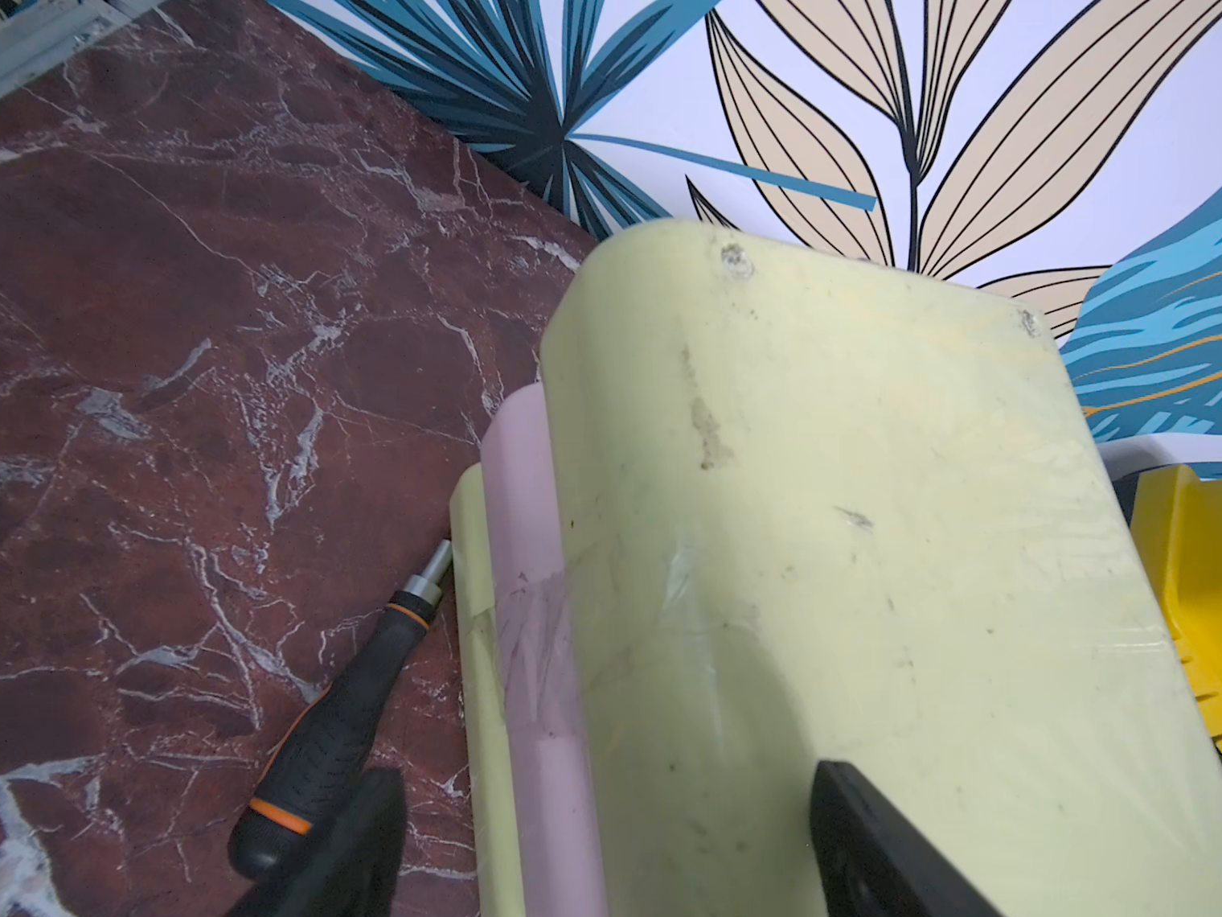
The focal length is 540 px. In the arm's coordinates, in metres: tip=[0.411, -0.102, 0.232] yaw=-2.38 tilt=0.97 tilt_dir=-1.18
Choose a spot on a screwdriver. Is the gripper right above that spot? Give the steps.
Screwdriver: at (319, 758)
Going straight down, the gripper lands at: (402, 750)
Gap right in the image ≈ -0.039 m
Gap up in the image ≈ -0.002 m
Image right, in the arm's axes = (cos(yaw), sin(yaw)) = (cos(-2.38), sin(-2.38)) = (-0.724, -0.690)
Image up, in the arm's axes = (-sin(yaw), cos(yaw)) = (0.690, -0.724)
Move = gap right × image right + gap up × image up = -0.039 × (-0.724, -0.690) + (-0.002) × (0.690, -0.724) = (0.027, 0.028) m
Target = tip + move = (0.411, -0.102) + (0.027, 0.028) = (0.438, -0.074) m
Distance to move = √(0.027² + 0.028²) = 0.039 m
Lined up (within 0.02 m)? 0.039 ≥ 0.02, so no
